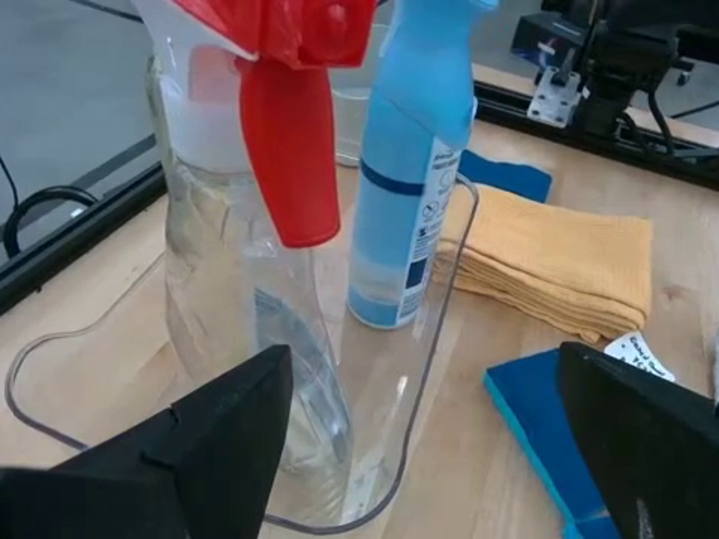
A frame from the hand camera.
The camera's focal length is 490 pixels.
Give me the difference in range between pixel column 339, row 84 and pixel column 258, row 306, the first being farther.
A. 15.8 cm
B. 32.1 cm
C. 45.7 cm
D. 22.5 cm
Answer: C
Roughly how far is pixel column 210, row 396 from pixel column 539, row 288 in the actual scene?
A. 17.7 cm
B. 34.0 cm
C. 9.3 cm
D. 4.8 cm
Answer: B
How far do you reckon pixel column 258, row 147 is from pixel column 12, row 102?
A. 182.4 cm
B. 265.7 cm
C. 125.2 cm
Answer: B
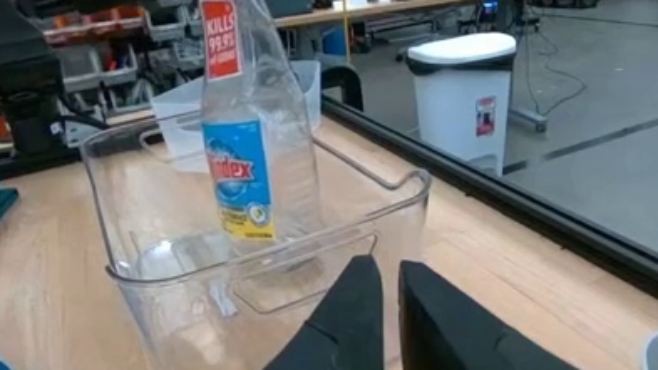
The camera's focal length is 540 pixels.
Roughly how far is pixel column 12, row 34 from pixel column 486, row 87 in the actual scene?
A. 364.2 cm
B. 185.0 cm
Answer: B
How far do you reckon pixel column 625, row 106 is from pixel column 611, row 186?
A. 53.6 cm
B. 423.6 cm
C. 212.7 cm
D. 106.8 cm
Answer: D
